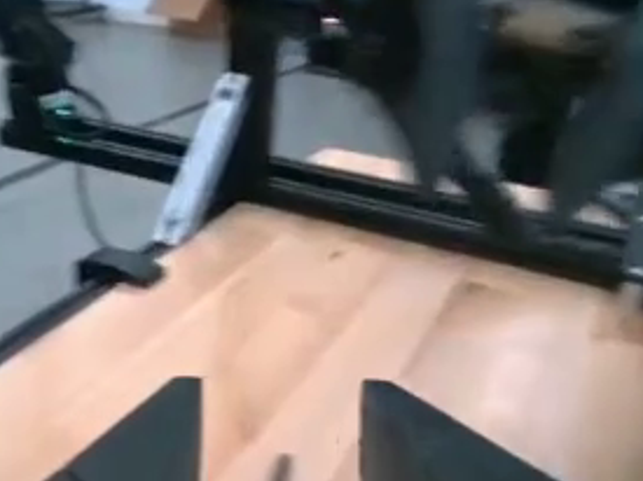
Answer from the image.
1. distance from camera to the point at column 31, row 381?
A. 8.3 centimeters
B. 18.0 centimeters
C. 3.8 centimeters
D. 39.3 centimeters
D
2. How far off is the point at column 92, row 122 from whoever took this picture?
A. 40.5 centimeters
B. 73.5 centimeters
B
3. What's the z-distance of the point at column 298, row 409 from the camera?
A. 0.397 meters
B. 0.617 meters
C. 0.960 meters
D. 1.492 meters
A
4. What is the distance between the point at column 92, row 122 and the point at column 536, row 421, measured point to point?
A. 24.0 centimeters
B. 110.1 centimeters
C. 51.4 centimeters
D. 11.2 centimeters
C
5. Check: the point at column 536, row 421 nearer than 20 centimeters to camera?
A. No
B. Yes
A
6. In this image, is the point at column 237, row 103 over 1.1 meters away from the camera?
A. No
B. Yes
A
